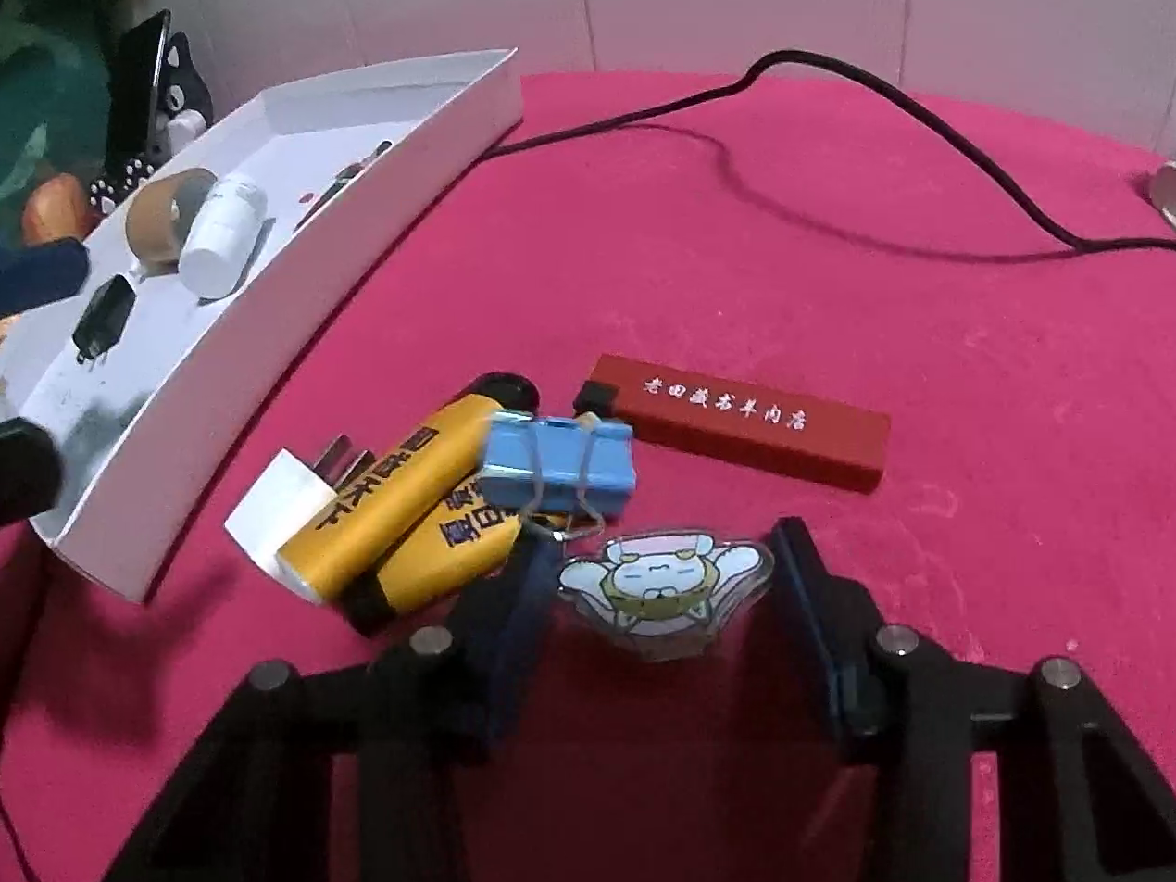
If the red bar stays put and the blue binder clip is nudged so they separate, which way is the blue binder clip nudged, right or left, as the camera sees it? Answer in JSON.
=> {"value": "left"}
If a robot asked for the leftmost of the red bar and the blue binder clip picked the red bar, did it make a mistake? Answer in JSON.
=> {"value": "yes"}
